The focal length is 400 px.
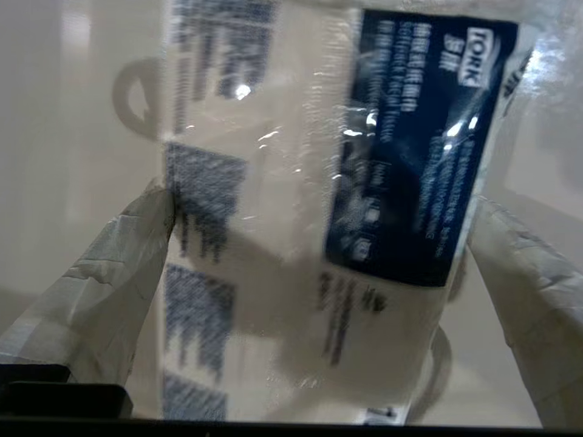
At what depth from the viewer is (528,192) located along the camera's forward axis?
16.2 cm

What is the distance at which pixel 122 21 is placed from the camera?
0.557ft

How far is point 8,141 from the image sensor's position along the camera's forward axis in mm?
198

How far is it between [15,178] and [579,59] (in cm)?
26.1

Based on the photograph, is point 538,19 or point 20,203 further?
point 20,203

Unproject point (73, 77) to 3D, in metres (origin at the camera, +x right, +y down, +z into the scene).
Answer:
(-0.101, -0.065, 0.181)

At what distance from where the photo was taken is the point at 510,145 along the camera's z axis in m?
0.159

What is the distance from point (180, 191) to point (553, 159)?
14.4 cm

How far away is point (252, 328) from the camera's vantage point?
0.448 ft

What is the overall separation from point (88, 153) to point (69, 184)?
0.022 m

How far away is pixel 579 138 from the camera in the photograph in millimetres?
154

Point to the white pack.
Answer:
(319, 212)

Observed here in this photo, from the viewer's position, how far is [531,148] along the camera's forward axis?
15.8cm

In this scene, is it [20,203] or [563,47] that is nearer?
[563,47]

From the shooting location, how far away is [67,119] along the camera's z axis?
0.618 ft

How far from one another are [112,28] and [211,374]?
0.152 meters

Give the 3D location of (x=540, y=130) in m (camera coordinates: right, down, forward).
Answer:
(0.097, -0.034, 0.155)
